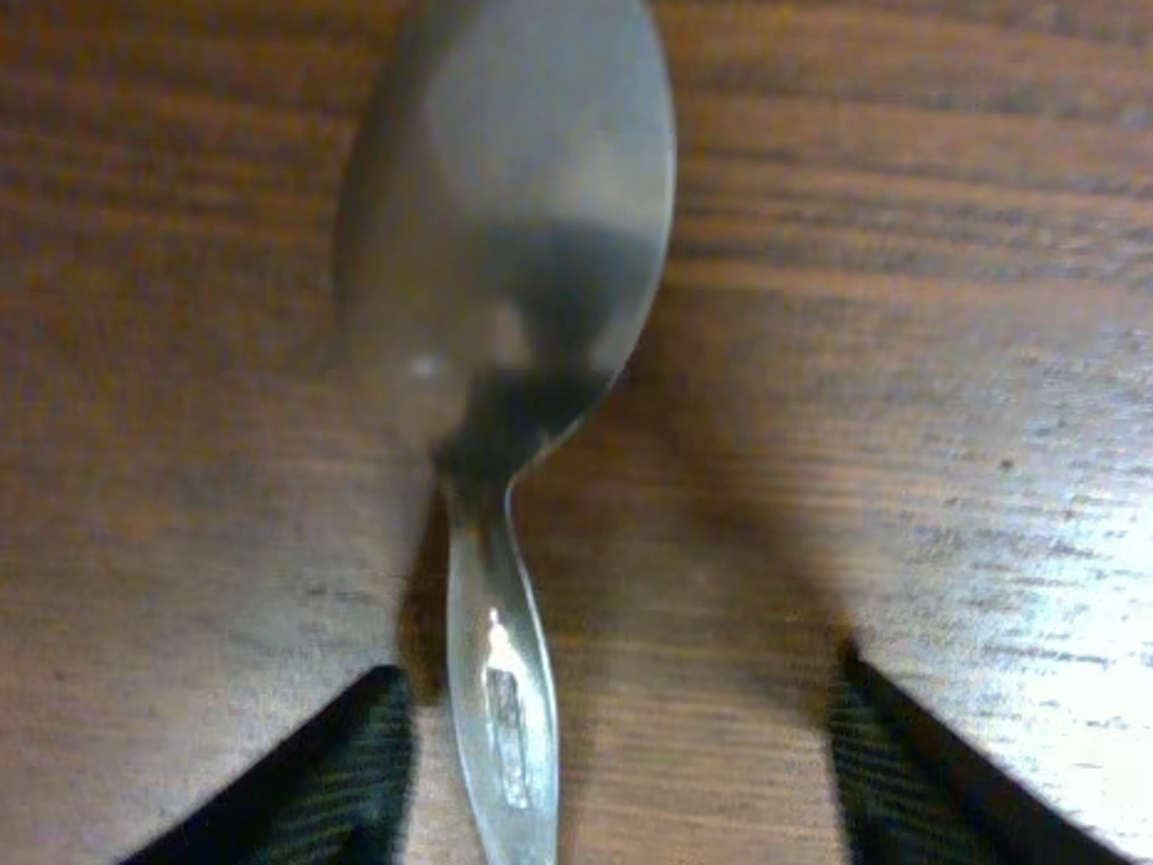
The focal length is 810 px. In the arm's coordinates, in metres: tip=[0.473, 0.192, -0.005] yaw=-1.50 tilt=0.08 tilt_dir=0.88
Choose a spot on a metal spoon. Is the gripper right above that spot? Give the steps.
Metal spoon: at (507, 199)
Where the gripper would land: (622, 693)
Offset right in the image ≈ -0.010 m
Offset up in the image ≈ 0.059 m
Image right, in the arm's axes = (cos(yaw), sin(yaw)) = (cos(-1.50), sin(-1.50)) = (0.071, -0.997)
Image up, in the arm's axes = (-sin(yaw), cos(yaw)) = (0.997, 0.071)
Move = offset right · image right + offset up · image up = -0.010 · (0.071, -0.997) + 0.059 · (0.997, 0.071) = (0.058, 0.014) m
Target = tip + move = (0.473, 0.192) + (0.058, 0.014) = (0.531, 0.206) m
Length of the move = √(0.058² + 0.014²) = 0.060 m
Lined up (within 0.02 m)? 0.060 ≥ 0.02, so no
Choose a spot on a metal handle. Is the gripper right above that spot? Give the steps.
Metal handle: at (502, 675)
Where the gripper would land: (622, 693)
Offset right in the image ≈ -0.012 m
Offset up in the image ≈ 0.009 m
Image right, in the arm's axes = (cos(yaw), sin(yaw)) = (cos(-1.50), sin(-1.50)) = (0.071, -0.997)
Image up, in the arm's axes = (-sin(yaw), cos(yaw)) = (0.997, 0.071)
Move = offset right · image right + offset up · image up = -0.012 · (0.071, -0.997) + 0.009 · (0.997, 0.071) = (0.008, 0.013) m
Target = tip + move = (0.473, 0.192) + (0.008, 0.013) = (0.481, 0.205) m
Length of the move = √(0.008² + 0.013²) = 0.015 m
Lined up (within 0.02 m)? 0.015 < 0.02, so yes
